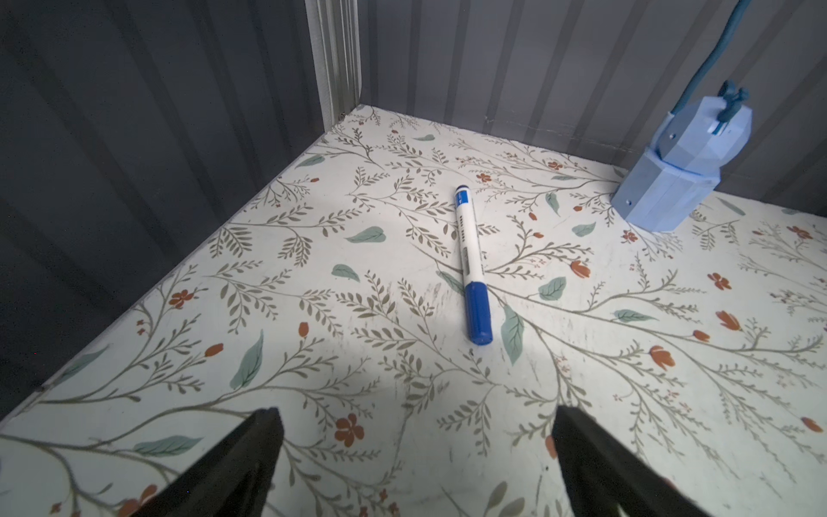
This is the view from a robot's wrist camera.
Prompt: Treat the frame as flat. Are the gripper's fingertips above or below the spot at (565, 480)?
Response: above

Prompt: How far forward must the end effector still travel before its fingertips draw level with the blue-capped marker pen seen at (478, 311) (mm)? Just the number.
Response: 91

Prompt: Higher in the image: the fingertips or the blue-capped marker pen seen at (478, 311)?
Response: the blue-capped marker pen seen at (478, 311)

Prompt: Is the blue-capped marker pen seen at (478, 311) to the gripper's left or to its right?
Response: right

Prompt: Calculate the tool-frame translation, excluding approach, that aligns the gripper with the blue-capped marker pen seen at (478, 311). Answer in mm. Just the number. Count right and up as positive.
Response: (43, -26)

